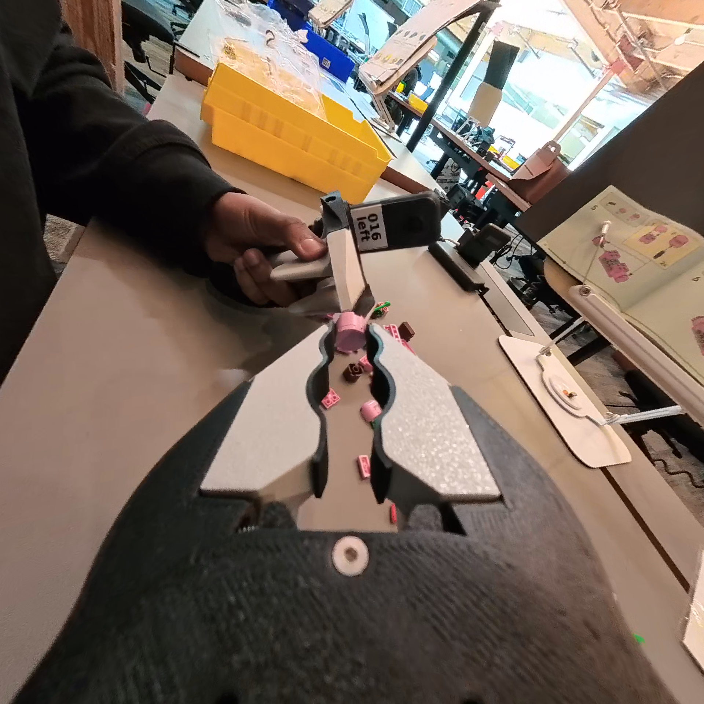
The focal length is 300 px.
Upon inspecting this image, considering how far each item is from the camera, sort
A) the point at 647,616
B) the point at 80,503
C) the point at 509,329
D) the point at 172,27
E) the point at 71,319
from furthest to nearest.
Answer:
1. the point at 172,27
2. the point at 509,329
3. the point at 647,616
4. the point at 71,319
5. the point at 80,503

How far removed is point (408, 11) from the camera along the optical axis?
496.9 cm

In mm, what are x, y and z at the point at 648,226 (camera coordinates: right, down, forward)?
(346, -146, 344)

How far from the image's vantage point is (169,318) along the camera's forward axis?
0.233m

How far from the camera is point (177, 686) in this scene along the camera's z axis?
3.8 centimetres

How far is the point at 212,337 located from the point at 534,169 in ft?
8.305

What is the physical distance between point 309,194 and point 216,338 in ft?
1.228

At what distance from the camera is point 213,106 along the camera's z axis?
41.3 centimetres

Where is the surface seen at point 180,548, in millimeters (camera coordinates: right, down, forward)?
(-31, 36, 54)

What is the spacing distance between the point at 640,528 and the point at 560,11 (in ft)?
26.562

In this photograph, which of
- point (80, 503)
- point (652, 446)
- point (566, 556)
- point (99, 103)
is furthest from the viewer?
point (652, 446)

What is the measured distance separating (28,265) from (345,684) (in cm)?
28.1

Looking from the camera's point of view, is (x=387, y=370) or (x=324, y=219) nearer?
(x=387, y=370)

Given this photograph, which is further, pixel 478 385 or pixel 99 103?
pixel 478 385

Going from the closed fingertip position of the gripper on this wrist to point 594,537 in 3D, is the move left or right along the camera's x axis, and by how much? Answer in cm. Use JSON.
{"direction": "right", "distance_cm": 24.9}

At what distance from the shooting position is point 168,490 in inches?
2.51

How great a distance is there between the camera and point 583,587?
50mm

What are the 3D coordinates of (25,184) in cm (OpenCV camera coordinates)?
(-20.9, -10.7, 18.8)

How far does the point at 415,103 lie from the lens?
12.460ft

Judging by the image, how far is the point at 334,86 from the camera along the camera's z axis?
51.36 inches

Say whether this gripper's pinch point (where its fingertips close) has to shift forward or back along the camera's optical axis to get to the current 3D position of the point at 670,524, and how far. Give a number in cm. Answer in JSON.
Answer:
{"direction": "forward", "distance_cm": 23.5}

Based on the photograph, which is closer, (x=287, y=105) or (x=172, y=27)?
(x=287, y=105)

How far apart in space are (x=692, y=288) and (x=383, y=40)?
6.452 metres

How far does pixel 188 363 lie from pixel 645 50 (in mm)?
7774

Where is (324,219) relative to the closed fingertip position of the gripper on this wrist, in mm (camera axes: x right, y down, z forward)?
(-18, -75, 47)

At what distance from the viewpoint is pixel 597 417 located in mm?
476

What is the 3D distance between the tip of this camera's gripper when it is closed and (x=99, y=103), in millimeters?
304
